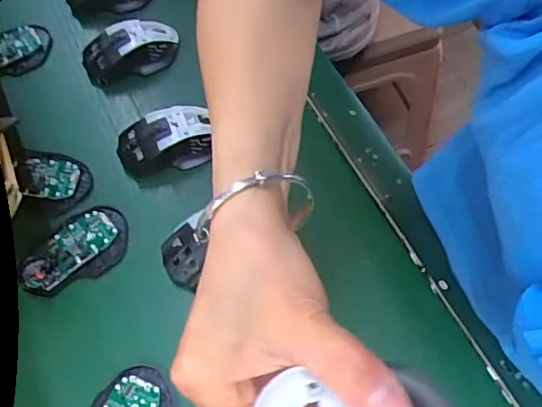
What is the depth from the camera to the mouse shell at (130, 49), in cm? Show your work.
Edges: (82, 62), (179, 37)
Actual size parallel to the image plane ~ 12.2 cm
Size in the image = sqrt((179 - 82)**2 + (62 - 37)**2) = 100 px
Focal length ~ 560 px
Distance from the camera = focal length * actual size / size in the image = 560 * 12.2 / 100 = 68.3 cm
